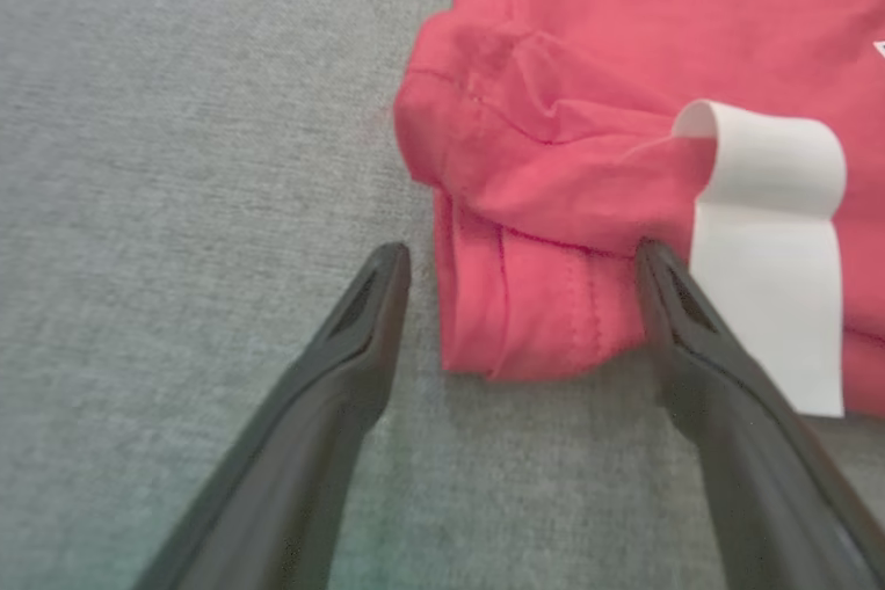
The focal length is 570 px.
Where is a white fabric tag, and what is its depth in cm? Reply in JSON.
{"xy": [767, 240], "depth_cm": 10.2}
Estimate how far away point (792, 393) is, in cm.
9.6
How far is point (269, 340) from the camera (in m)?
0.101
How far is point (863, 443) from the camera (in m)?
0.106
